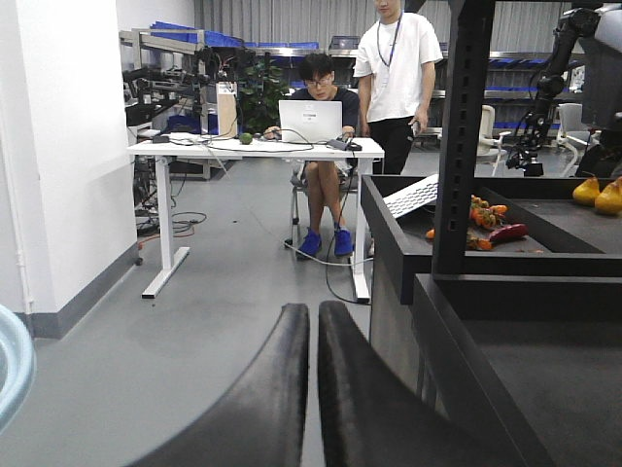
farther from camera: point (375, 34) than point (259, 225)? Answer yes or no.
No.
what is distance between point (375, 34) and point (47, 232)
2.17 metres.
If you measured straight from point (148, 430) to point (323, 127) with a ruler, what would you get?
1.60 metres.
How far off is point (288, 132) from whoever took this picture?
2.51 metres.
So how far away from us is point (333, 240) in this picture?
3.25 metres.
